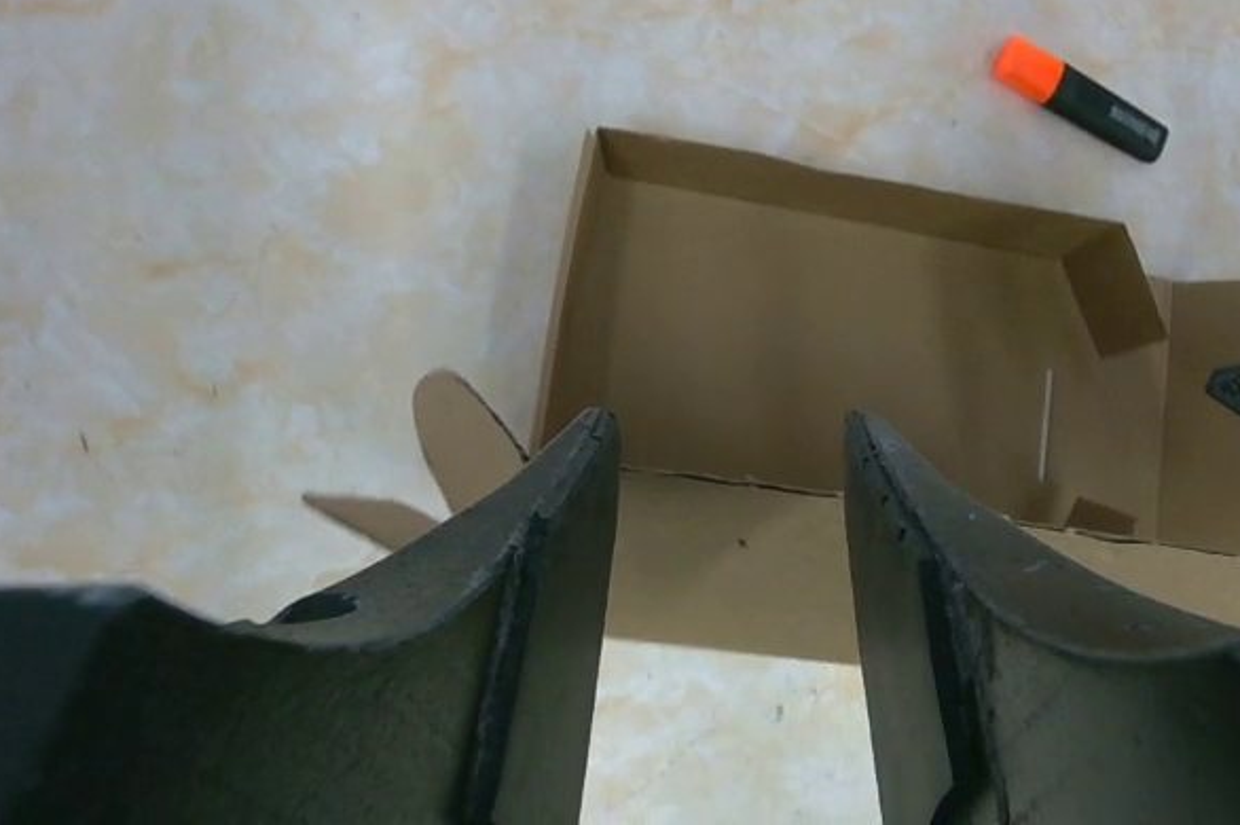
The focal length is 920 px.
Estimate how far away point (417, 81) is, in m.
0.441
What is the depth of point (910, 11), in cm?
49.7
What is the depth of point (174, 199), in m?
0.413
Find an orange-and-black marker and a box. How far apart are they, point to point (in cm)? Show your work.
Orange-and-black marker: at (1029, 68), depth ≈ 48.9 cm
Box: at (786, 295), depth ≈ 46.2 cm
Gap across the image ≈ 18.0 cm
Depth gap = 48.9 - 46.2 = 2.7 cm
Total distance = √(gap across the image² + depth gap²) = √(18.0² + 2.7²) = 18.2 cm
